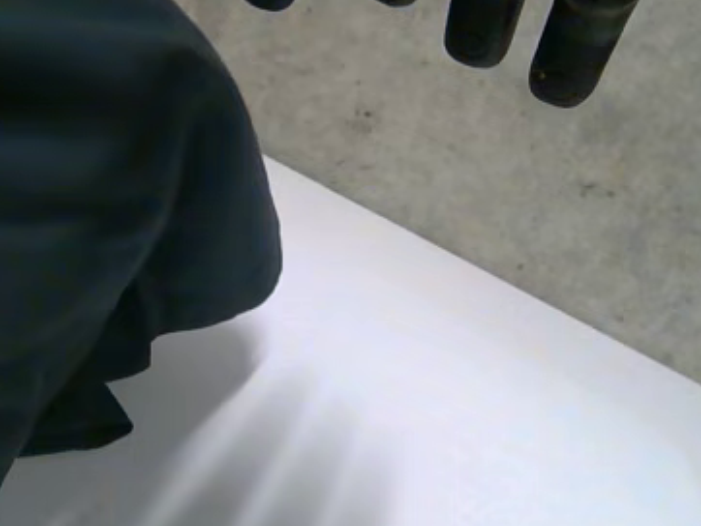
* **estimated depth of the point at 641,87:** 66 cm
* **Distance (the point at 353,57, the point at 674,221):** 31 cm
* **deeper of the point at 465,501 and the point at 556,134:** the point at 556,134
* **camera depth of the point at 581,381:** 61 cm
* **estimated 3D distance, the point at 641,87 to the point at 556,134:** 7 cm
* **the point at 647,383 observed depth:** 66 cm
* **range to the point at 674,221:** 68 cm
